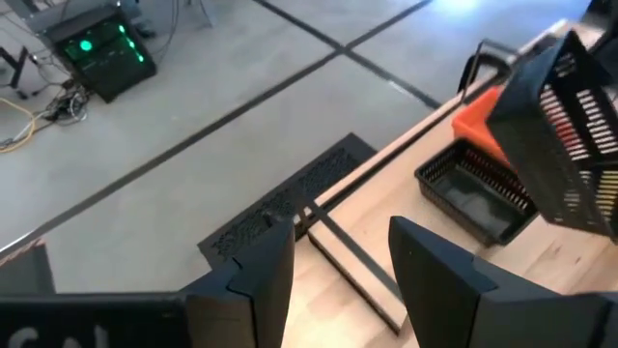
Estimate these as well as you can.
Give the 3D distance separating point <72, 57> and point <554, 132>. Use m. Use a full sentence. The vector from point <72, 57> to point <554, 132> has a length of 2.69 m.
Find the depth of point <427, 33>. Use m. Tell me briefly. Looking through the camera, point <427, 33> is about 2.32 m away.
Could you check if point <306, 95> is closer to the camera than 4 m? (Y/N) Y
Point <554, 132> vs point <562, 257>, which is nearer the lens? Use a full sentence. Comparing how far point <554, 132> and point <562, 257> are from the camera, the nearer is point <554, 132>.
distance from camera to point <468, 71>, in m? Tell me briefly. The scene depth at point <468, 71> is 0.76 m.
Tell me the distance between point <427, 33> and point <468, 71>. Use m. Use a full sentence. Taking depth into account, point <427, 33> and point <468, 71> are 1.82 m apart.
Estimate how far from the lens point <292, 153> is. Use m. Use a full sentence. From the viewpoint of this photo, point <292, 153> is 1.79 m away.
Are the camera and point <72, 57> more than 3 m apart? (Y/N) N
